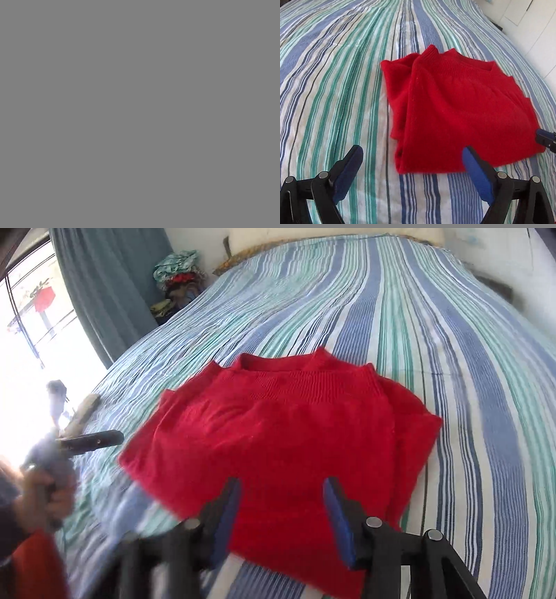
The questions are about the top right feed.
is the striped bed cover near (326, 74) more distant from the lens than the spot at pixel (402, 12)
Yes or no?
No
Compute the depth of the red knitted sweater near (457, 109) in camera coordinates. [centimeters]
20.2 cm
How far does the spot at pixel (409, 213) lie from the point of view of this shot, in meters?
0.116 m
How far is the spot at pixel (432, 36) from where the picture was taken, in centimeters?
33.0 cm
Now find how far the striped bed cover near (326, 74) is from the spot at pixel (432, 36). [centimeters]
28.6 cm
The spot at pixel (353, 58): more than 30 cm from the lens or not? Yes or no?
No
